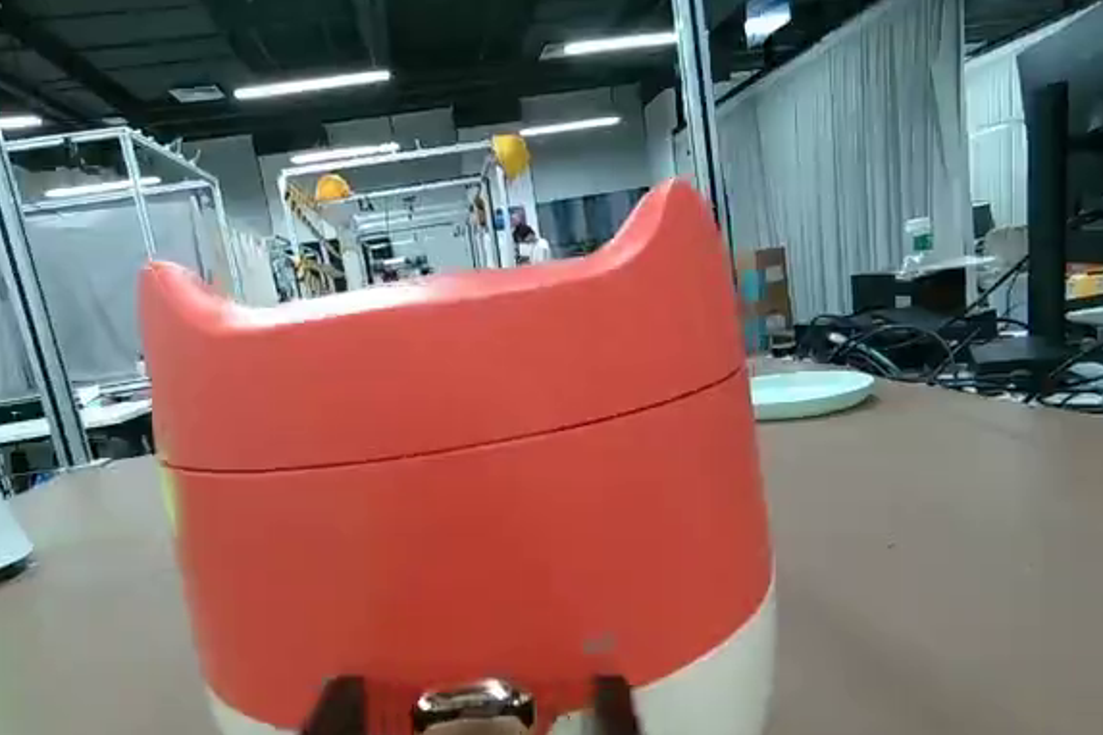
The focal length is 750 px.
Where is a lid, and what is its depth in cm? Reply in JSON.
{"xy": [459, 360], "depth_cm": 14.3}
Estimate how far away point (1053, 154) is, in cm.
91.9
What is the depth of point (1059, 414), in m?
0.62
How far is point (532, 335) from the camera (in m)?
0.14
